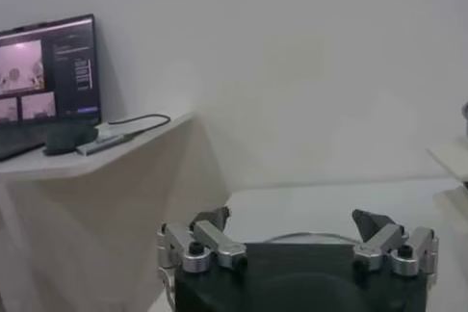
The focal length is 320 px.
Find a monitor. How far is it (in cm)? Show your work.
Location: (35, 60)
Edge pixels: (32, 25), (40, 122)
Apparent span = √((40 - 32)² + (122 - 25)²) = 97 px
Physical span ≈ 24.2 cm
Distance = focal length × physical span / apparent span = 320 × 24.2 / 97 = 79.8 cm
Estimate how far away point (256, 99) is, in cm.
71.4
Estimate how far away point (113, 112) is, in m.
0.80
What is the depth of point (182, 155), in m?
0.79
